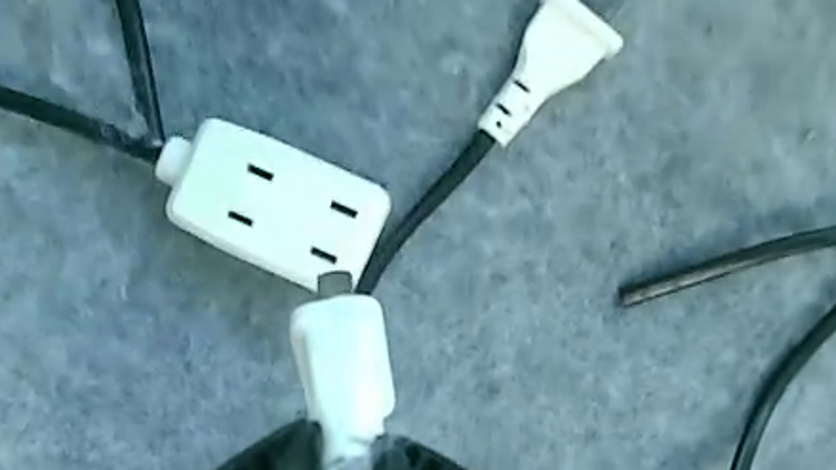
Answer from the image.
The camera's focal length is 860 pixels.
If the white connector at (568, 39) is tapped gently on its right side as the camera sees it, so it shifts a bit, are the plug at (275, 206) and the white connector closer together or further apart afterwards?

Closer together

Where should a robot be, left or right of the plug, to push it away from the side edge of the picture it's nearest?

Left

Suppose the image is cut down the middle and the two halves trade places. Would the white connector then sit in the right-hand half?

No

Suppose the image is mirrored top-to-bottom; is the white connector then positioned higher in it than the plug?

No

